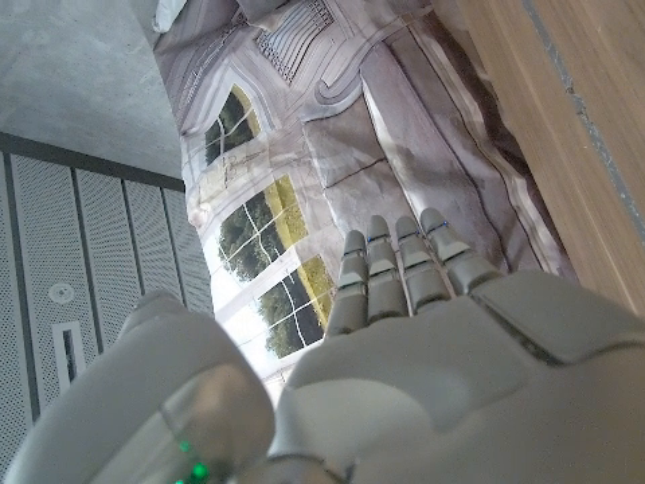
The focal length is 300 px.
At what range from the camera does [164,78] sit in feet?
3.452

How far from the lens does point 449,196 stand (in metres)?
0.549

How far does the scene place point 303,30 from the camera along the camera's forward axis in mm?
695

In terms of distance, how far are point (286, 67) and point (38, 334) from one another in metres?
1.198

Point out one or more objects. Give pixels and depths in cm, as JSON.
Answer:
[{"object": "grey perforated panel", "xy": [11, 270], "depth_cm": 115.9}]

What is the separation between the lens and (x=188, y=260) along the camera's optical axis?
1.738 metres

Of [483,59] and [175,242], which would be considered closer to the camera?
[483,59]

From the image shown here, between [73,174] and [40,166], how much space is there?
10.2cm

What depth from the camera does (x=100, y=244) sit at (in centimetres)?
142.6

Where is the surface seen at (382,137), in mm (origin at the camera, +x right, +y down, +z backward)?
(131, -205, -639)

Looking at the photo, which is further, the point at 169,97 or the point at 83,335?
the point at 83,335

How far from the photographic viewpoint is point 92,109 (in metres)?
1.302

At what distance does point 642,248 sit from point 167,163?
189.3 cm

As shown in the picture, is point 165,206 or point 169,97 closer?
point 169,97

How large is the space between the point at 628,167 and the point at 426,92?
403mm

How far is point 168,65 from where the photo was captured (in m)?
1.039

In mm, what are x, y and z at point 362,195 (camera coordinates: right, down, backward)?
(83, -85, -602)

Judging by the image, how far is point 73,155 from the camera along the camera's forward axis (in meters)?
1.458
